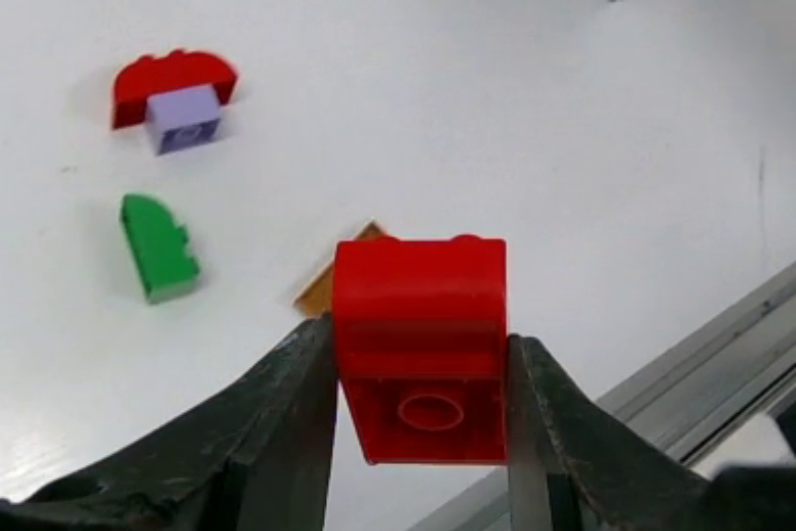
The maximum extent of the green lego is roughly 0.049 m.
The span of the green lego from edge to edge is 0.025 m.
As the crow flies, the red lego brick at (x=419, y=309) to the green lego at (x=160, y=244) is 0.259 m.
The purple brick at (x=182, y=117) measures 0.035 m across.
